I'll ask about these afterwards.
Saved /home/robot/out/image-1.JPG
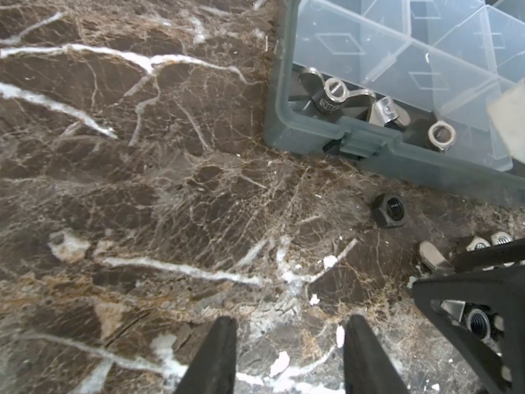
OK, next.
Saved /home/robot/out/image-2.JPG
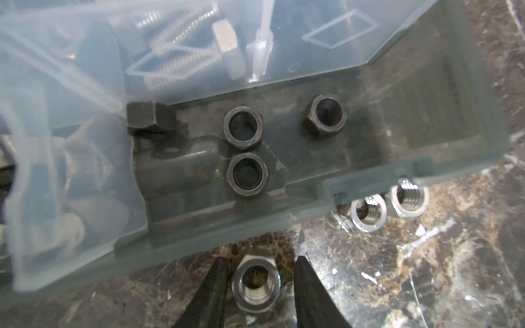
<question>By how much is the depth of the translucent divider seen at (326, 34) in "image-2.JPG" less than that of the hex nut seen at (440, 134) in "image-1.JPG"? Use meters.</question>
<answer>0.156</answer>
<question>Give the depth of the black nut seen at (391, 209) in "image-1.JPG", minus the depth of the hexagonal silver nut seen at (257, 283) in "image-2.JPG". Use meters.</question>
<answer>0.117</answer>
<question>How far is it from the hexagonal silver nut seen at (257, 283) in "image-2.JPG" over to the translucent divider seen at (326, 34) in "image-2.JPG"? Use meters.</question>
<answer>0.119</answer>
